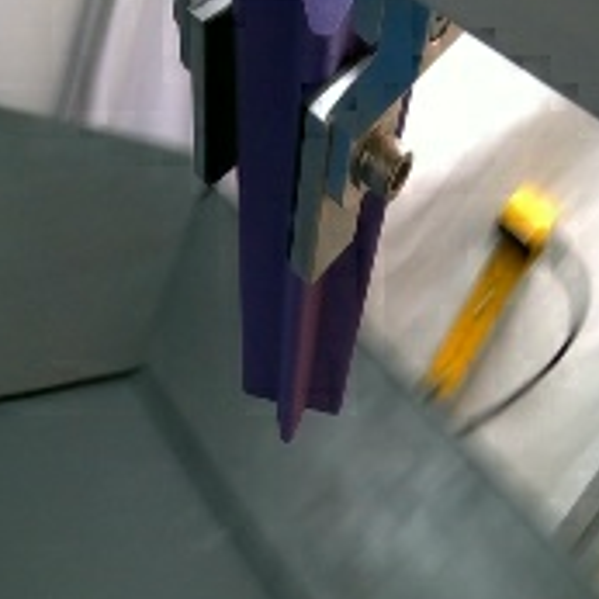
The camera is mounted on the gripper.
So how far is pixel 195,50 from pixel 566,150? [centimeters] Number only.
54.6
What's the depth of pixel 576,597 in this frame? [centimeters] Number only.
48.7
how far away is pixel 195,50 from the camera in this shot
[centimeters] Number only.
12.2
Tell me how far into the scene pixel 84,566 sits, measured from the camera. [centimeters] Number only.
40.6
